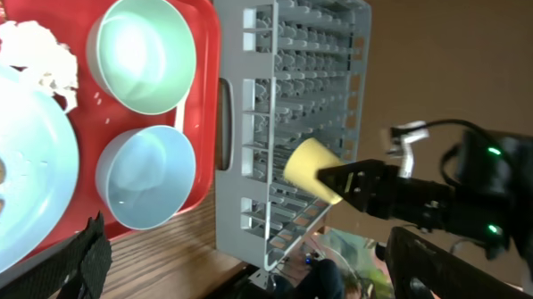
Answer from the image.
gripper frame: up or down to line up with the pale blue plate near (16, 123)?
down
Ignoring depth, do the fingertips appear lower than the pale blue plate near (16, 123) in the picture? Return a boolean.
true
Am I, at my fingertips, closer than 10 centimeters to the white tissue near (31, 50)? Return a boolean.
false
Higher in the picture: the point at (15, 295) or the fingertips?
the fingertips
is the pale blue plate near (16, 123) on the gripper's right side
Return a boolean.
false
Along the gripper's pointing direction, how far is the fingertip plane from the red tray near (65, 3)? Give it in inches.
8.7 inches
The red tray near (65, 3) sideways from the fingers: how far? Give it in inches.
left: 6.6 inches
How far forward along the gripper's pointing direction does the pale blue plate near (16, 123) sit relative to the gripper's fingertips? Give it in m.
0.151 meters
